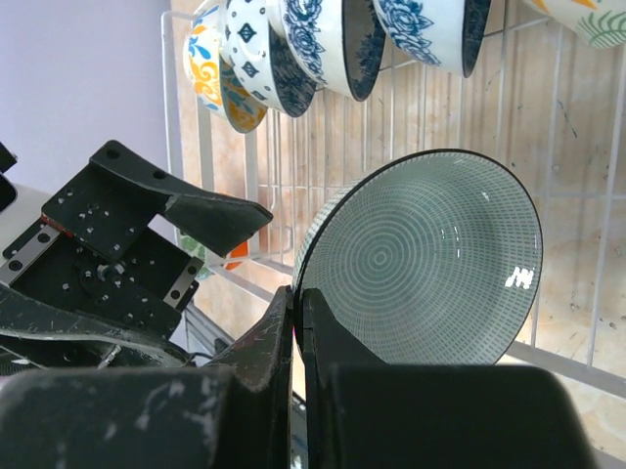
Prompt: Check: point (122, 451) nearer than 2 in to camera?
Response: Yes

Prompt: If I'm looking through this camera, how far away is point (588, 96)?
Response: Depth: 20.9 cm.

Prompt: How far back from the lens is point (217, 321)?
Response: Estimated at 75.4 cm.

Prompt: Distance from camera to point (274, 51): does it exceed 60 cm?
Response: No

